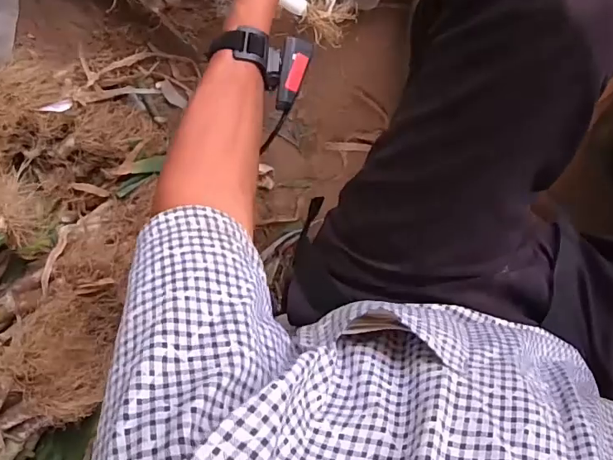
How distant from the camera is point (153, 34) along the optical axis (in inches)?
28.80

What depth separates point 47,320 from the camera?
686 millimetres

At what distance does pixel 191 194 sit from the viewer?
392 millimetres

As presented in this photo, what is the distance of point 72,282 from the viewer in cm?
69.8

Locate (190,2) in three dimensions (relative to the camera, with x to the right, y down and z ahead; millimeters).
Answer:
(-172, -336, 688)

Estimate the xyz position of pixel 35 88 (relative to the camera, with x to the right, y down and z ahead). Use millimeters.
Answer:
(-452, -223, 735)

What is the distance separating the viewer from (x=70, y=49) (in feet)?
2.46

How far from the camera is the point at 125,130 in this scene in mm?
771

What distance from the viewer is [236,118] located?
418 millimetres

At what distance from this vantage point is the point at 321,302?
462 mm

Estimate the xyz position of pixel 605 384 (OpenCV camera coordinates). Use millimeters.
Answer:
(296, 166, 428)

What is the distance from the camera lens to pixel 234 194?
1.304ft
